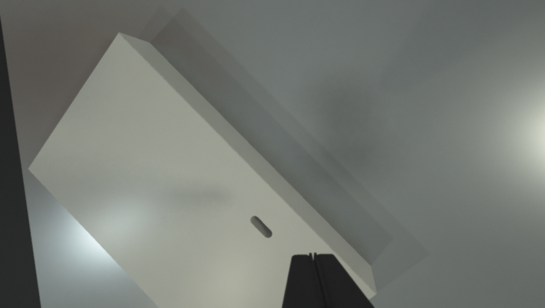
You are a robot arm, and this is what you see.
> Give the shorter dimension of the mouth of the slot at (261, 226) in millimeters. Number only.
6
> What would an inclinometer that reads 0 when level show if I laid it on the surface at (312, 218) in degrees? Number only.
90
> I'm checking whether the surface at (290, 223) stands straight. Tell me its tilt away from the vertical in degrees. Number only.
90
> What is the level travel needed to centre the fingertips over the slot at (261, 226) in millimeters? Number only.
38
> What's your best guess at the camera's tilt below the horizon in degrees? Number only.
74
